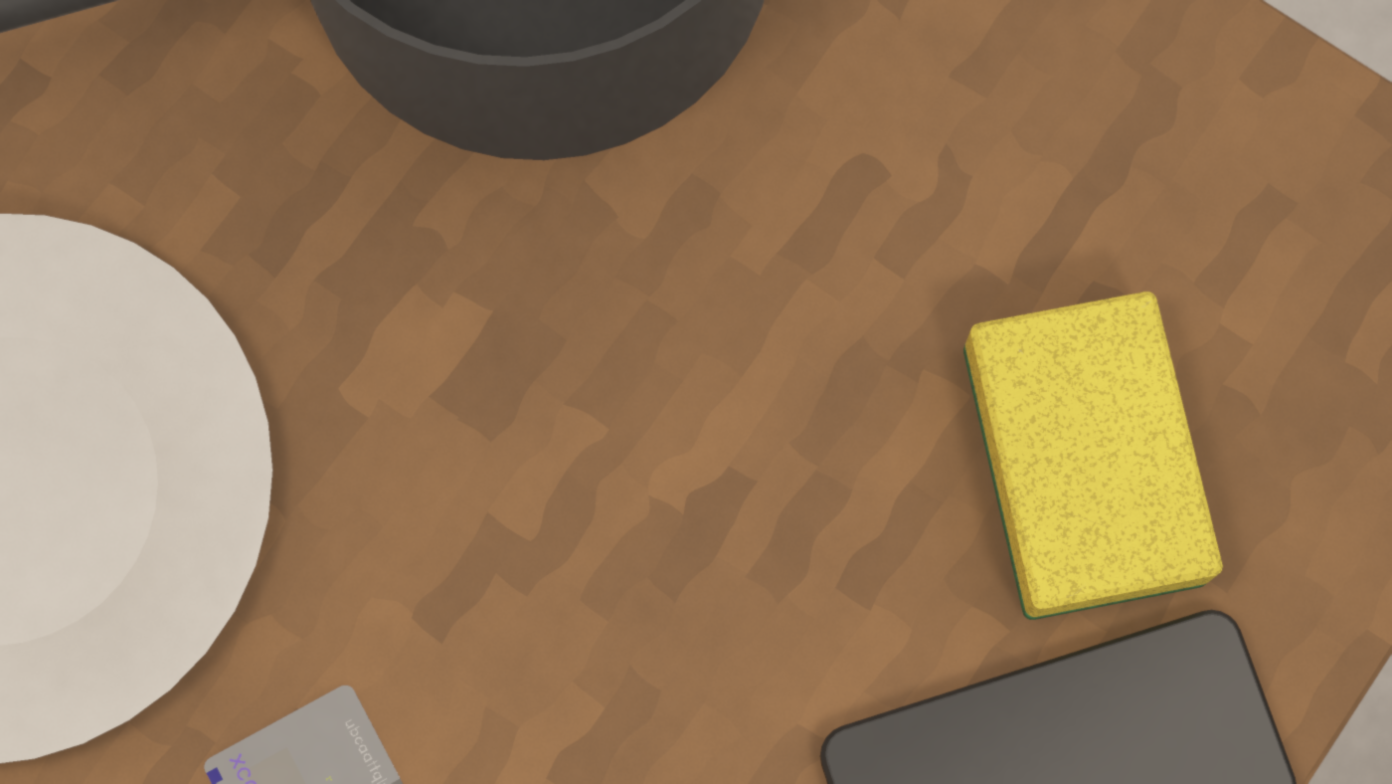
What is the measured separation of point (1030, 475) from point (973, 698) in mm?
75

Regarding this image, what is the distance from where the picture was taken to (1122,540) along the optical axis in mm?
797

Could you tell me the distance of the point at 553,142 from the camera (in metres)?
0.84

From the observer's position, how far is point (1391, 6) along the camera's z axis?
1766 mm

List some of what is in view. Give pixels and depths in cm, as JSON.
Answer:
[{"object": "sponge", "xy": [1091, 456], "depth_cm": 80.4}]

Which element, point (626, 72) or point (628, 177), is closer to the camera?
point (626, 72)

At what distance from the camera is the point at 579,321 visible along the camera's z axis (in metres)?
0.84

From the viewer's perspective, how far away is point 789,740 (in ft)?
2.65

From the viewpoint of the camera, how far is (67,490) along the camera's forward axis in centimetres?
82.5

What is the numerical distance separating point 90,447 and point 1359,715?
105.7 cm

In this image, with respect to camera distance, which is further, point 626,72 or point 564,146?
point 564,146

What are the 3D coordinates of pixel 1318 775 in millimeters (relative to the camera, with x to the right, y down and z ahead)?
(410, 252, 1637)

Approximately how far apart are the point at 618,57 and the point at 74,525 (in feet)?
0.79

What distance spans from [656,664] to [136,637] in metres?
0.17

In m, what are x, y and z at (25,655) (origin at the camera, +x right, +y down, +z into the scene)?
(-0.218, 0.086, 0.810)

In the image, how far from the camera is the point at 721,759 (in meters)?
0.81

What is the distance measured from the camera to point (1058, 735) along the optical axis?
0.80 metres
